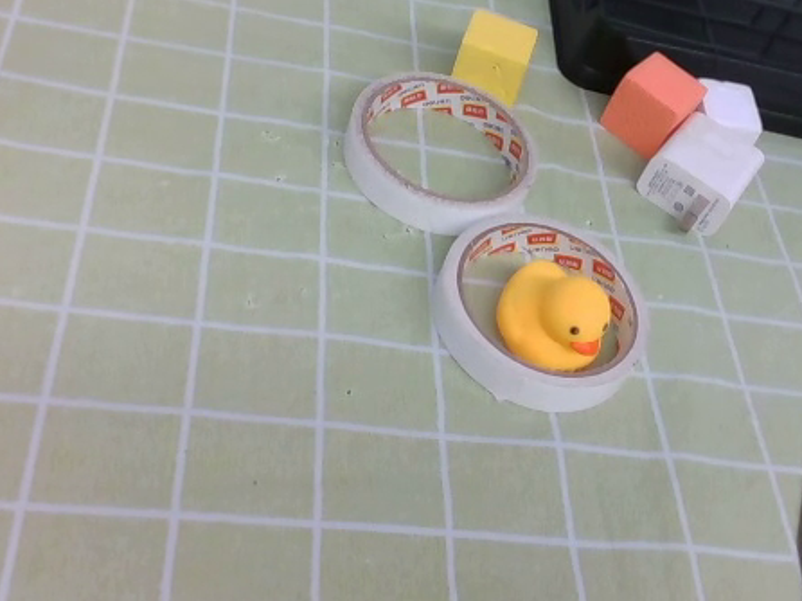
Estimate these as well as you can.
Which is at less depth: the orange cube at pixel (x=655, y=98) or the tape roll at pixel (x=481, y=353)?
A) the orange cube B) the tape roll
B
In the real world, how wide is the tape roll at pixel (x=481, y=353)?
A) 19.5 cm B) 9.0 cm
B
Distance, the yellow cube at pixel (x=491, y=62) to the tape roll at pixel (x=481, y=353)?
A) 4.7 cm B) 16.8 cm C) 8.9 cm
B
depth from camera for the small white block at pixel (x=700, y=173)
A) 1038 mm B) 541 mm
B
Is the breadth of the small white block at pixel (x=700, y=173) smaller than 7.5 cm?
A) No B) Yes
B
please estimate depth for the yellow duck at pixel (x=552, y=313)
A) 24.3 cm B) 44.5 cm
B
